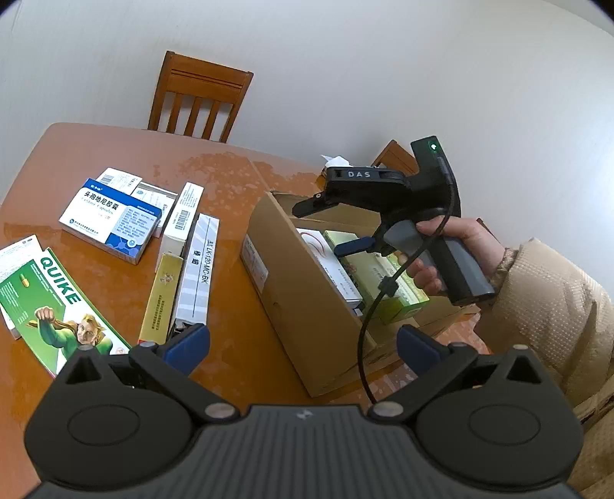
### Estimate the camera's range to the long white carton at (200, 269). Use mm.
250 mm

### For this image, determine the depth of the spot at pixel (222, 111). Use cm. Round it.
108 cm

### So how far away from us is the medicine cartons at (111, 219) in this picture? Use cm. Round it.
28 cm

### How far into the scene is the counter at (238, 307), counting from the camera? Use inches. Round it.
13 in

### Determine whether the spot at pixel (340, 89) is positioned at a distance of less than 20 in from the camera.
No

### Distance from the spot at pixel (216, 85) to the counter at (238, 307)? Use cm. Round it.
101 cm

